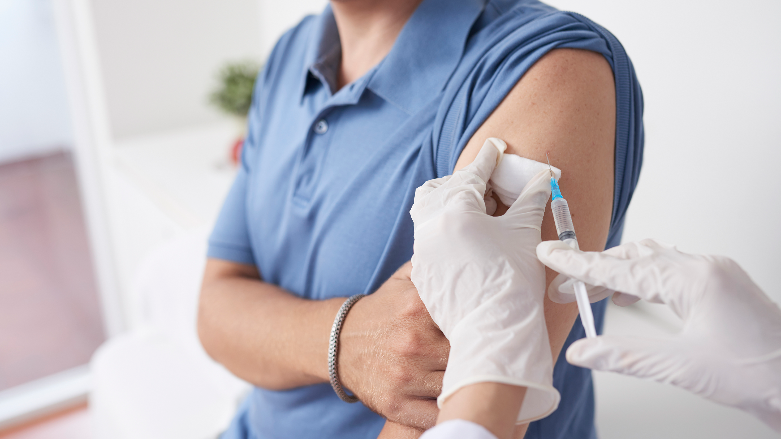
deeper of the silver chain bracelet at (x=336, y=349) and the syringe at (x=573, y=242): silver chain bracelet
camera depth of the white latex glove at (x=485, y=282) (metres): 0.444
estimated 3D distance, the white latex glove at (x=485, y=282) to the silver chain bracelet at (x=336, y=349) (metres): 0.179
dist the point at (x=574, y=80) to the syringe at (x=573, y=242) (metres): 0.140
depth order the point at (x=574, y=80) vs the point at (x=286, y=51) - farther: point at (x=286, y=51)
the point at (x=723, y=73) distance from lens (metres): 0.664
